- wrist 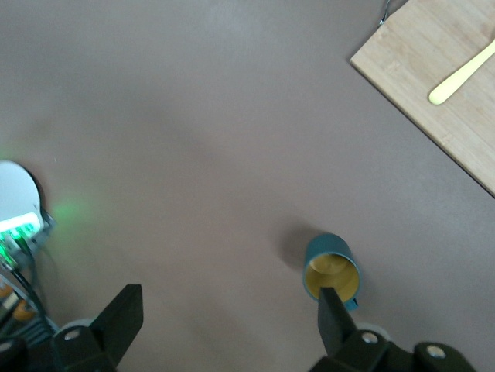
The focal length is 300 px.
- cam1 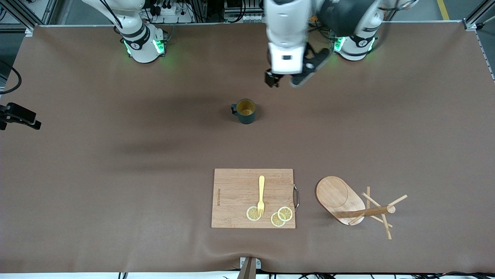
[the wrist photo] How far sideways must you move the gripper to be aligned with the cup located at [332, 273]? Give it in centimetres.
14.8 centimetres right or so.

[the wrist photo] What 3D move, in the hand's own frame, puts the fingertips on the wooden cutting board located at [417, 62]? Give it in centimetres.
Travel 25.4 centimetres right, 22.2 centimetres up and 28.9 centimetres forward.

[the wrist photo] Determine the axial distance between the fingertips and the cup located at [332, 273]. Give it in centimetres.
Looks like 33.0 centimetres.

